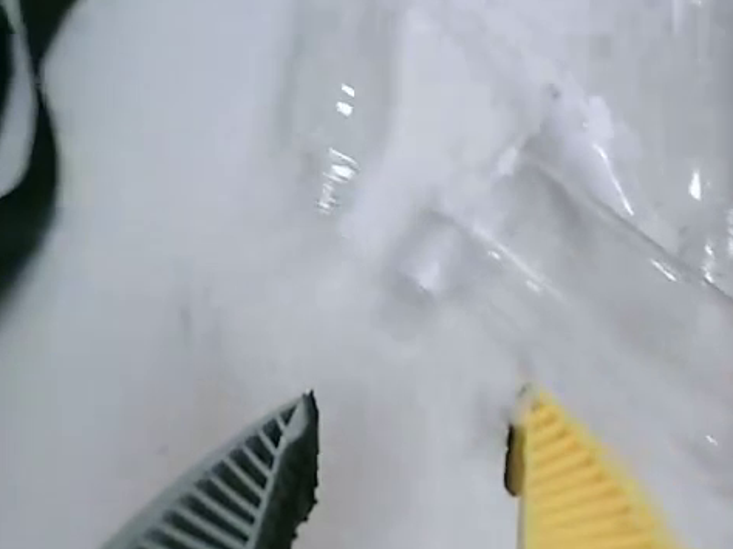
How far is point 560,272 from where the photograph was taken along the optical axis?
223mm

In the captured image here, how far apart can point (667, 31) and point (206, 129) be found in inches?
7.32

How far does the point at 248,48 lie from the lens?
32.2 centimetres

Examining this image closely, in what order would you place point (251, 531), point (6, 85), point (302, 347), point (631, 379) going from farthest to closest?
1. point (6, 85)
2. point (302, 347)
3. point (631, 379)
4. point (251, 531)

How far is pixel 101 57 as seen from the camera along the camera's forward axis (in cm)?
35.8

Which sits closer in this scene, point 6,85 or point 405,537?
point 405,537

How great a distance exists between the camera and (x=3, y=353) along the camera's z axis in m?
0.29

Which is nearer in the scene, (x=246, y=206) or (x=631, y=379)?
(x=631, y=379)

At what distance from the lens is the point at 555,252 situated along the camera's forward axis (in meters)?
0.23

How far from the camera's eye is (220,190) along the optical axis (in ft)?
0.95

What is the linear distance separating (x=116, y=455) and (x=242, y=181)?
0.12 meters

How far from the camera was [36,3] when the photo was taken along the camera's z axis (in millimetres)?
362

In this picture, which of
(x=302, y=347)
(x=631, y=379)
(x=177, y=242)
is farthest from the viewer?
(x=177, y=242)

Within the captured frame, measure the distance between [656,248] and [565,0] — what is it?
11.0cm

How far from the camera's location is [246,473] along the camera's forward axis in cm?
10.4

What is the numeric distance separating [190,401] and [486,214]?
0.12 meters

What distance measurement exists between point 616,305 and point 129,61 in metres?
0.26

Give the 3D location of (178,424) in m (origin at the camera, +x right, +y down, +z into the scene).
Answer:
(-0.067, 0.053, 0.247)

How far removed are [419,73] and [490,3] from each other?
39 millimetres

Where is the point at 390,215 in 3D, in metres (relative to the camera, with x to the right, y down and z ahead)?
(0.009, -0.021, 0.255)

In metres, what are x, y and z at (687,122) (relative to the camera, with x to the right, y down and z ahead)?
(0.104, -0.049, 0.230)

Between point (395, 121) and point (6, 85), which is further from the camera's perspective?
point (6, 85)

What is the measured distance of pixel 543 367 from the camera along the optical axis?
0.21 m
